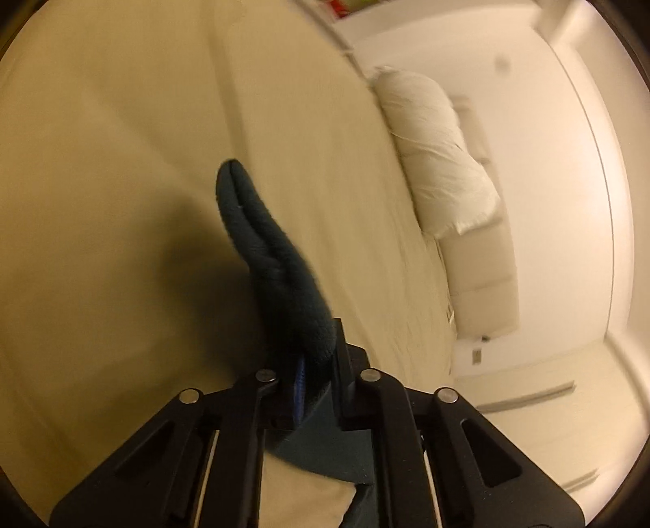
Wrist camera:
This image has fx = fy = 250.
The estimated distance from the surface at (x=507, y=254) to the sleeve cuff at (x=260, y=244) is 2.008 m.
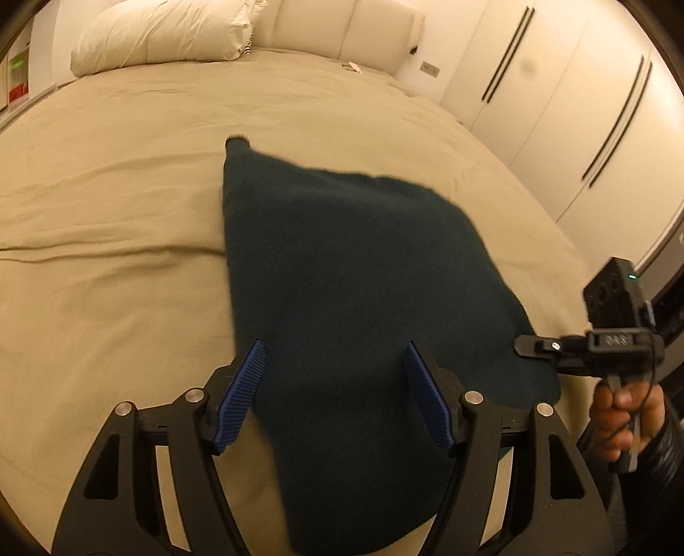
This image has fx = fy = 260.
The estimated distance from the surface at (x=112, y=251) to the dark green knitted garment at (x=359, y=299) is 0.178 m.
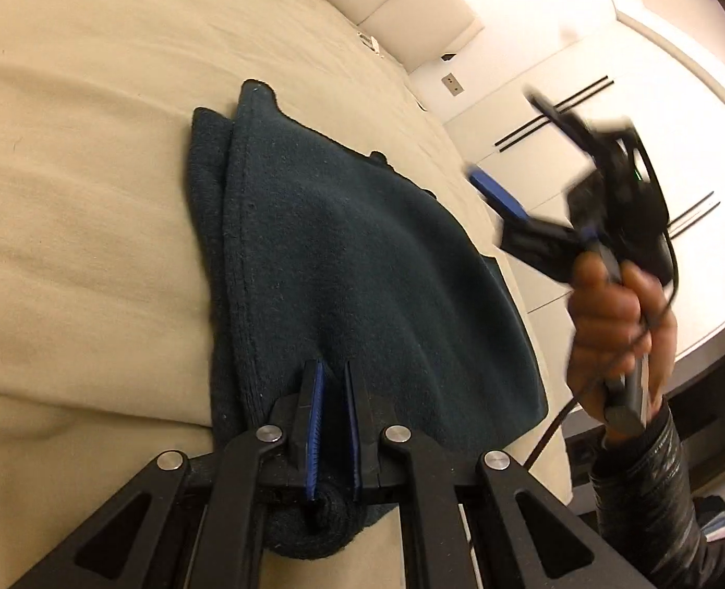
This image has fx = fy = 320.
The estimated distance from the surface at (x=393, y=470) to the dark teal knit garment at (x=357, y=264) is 0.103 m.
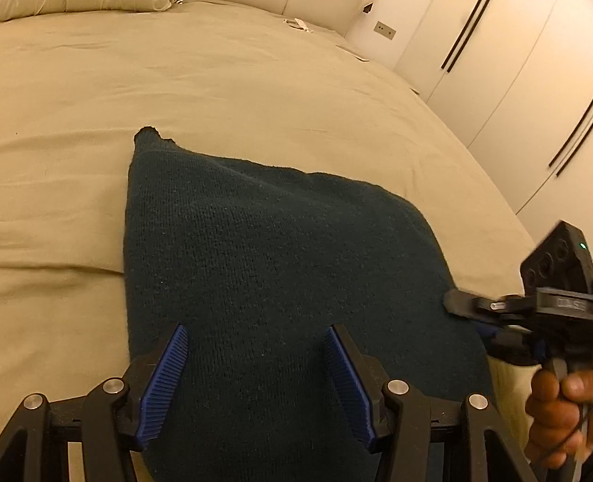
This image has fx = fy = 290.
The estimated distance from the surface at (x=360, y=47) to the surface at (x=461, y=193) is 1.864 m.
